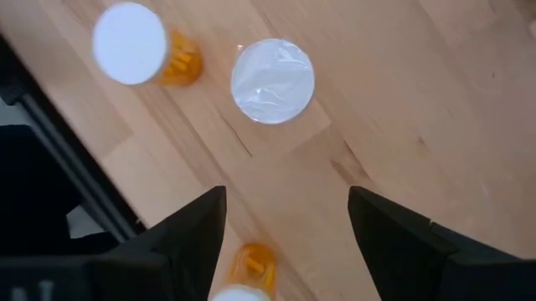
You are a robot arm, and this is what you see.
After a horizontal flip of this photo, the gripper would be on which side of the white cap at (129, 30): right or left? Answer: left
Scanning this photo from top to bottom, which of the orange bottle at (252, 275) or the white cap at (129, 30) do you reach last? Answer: the orange bottle
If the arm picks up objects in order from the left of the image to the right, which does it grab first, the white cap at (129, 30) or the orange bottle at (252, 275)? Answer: the white cap
